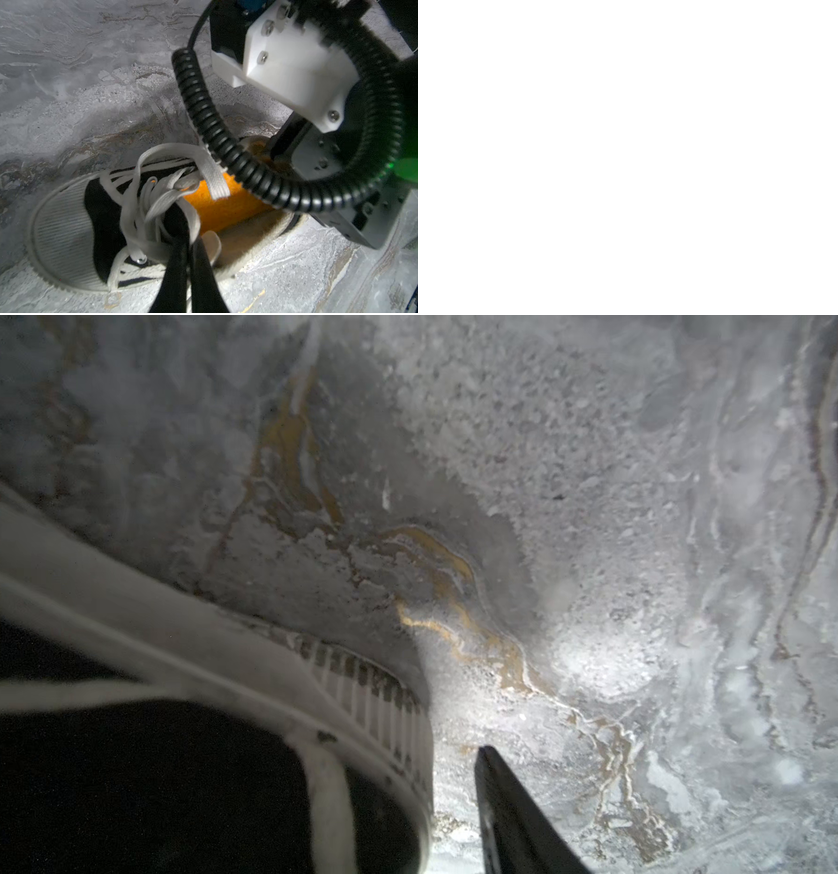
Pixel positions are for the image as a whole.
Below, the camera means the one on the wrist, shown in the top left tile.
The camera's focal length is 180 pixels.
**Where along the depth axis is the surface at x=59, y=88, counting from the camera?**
about 16.0 cm

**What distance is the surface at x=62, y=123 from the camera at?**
about 15.7 cm

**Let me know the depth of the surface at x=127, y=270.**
about 12.3 cm

